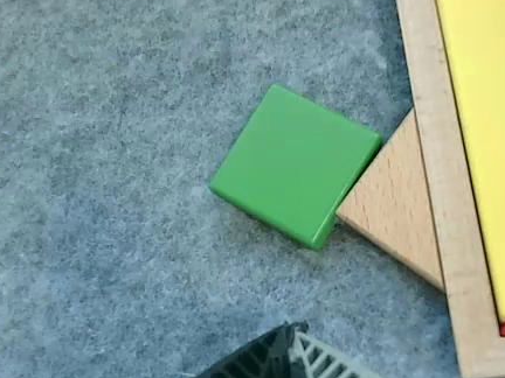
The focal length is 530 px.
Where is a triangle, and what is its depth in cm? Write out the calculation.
Location: (396, 205)
Opposite edges: (337, 214), (428, 199)
Size in pixels = sqrt((428 - 337)^2 + (214 - 199)^2) = 92 px
Physical size: about 2.4 cm
Depth = focal length * physical size / size in pixels = 530 * 2.4 / 92 = 13.8 cm
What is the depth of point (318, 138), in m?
0.145
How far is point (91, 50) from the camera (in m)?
0.185
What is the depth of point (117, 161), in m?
0.173
